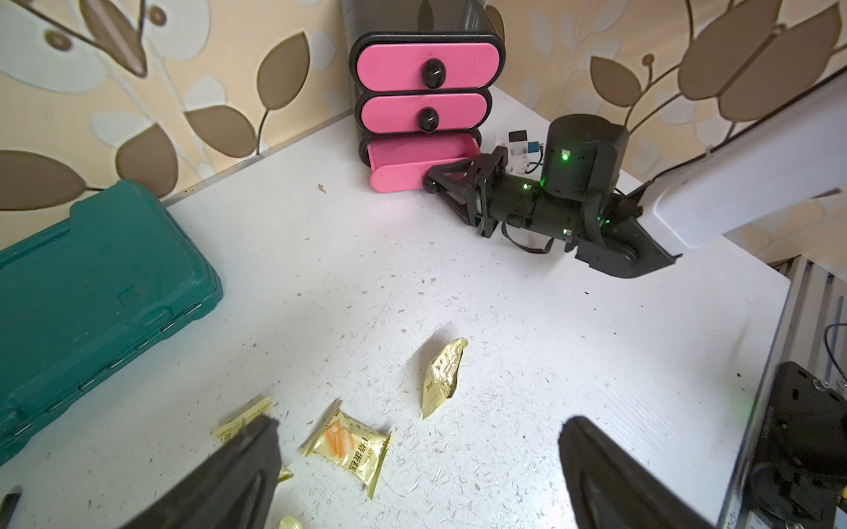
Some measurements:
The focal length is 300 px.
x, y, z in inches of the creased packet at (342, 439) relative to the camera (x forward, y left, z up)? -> 11.1, 3.0, -6.2
